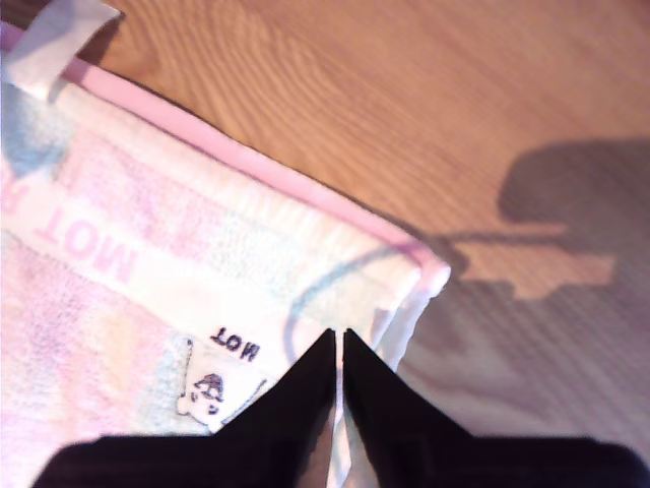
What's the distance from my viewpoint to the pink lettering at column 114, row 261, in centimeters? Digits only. 18.5
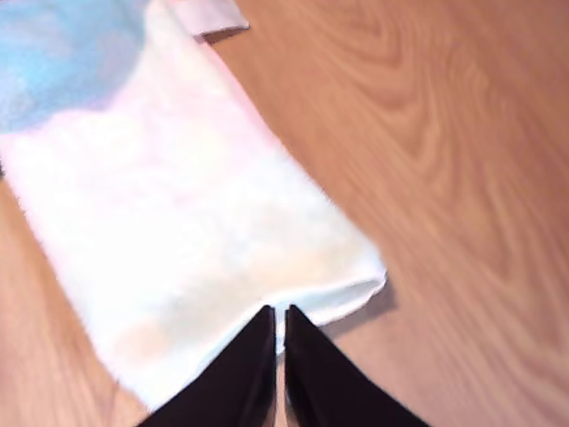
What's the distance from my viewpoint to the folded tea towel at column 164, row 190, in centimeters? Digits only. 27.7
